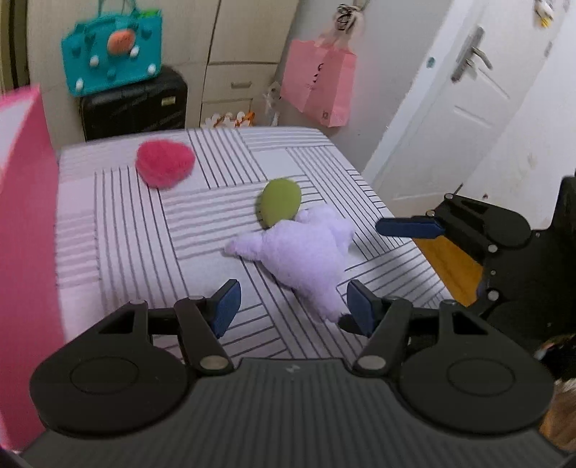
### Let me know the depth of the pink paper bag at pixel <319, 86>.
82.9 cm.

### How far away from the viewer does the pink fuzzy heart at pixel <165, 166> sit?
24.2 cm.

### Measure how far the green soft ball at pixel <281, 203> and the pink paper bag at pixel <319, 86> are from each other.
73.0 cm.

### Need depth of the striped bed at pixel <144, 234> from the camera.
21.9 cm.

